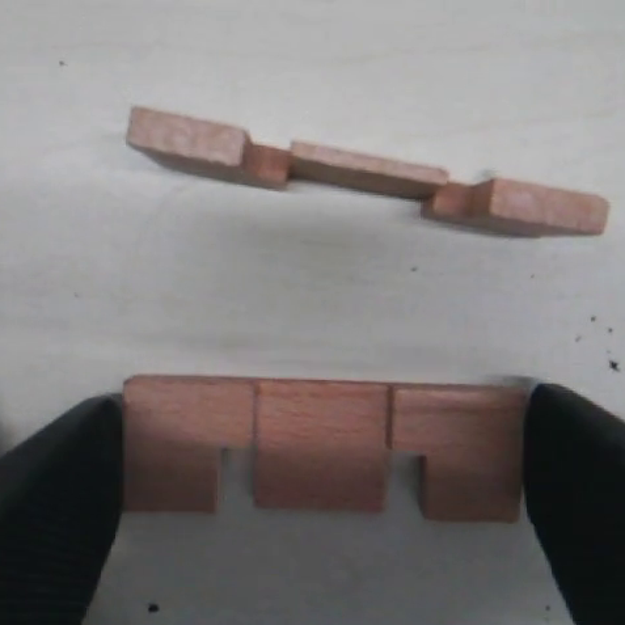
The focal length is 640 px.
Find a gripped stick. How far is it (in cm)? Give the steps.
Pixel: (322, 444)
Endpoints: (126, 442), (520, 455)
Apparent size = sqrt((520 - 126)^2 + (455 - 442)^2) = 394 px
Actual size ≈ 7.2 cm
Distance from the camera = focal length * actual size / apparent size = 640 * 7.2 / 394 = 11.7 cm
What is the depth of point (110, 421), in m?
0.114
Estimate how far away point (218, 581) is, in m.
0.127
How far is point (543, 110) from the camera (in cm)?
12.5
